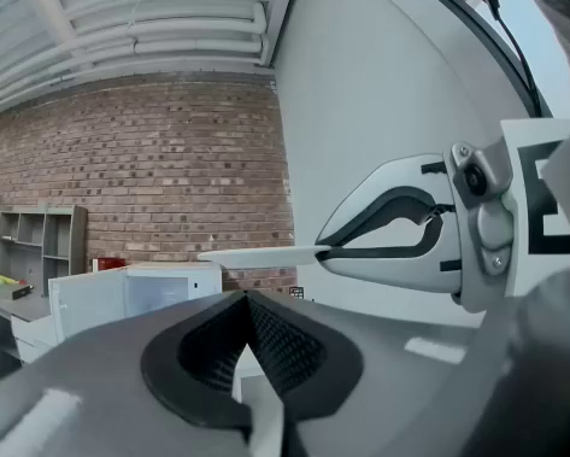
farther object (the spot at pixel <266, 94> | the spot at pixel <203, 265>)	The spot at pixel <266, 94>.
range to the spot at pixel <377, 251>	12.4 centimetres.
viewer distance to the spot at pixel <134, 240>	84.9 centimetres.
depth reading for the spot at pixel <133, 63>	73.8 centimetres.
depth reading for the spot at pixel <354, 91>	62.5 centimetres.
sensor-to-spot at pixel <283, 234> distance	117.4 centimetres.
